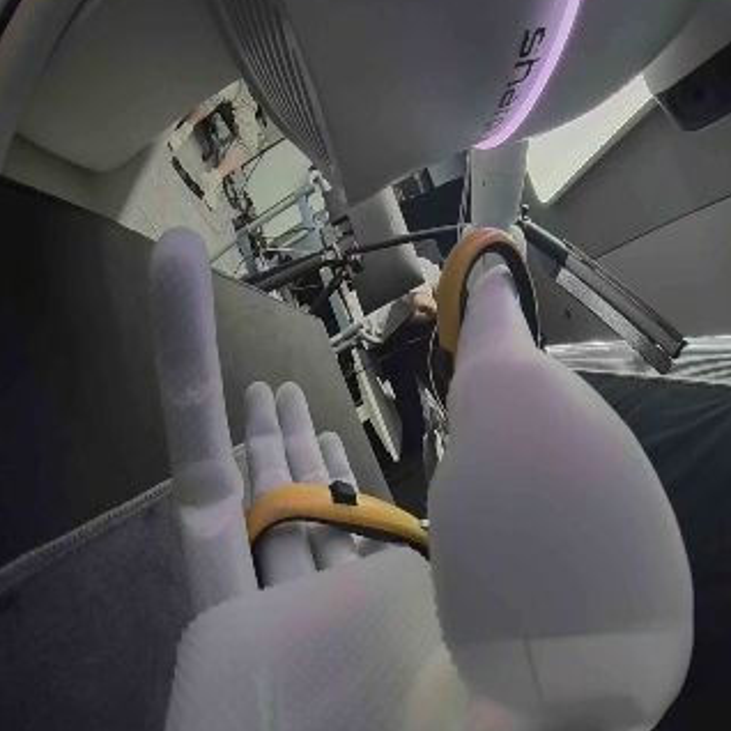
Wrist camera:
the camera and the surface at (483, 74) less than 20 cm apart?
yes
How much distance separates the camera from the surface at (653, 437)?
It's about 102.5 cm away.
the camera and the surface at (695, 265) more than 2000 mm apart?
no
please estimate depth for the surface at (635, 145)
105.4 cm.
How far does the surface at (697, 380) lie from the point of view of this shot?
Maybe 103.6 cm.
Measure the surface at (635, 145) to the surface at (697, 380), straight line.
Roughly 109.4 cm.
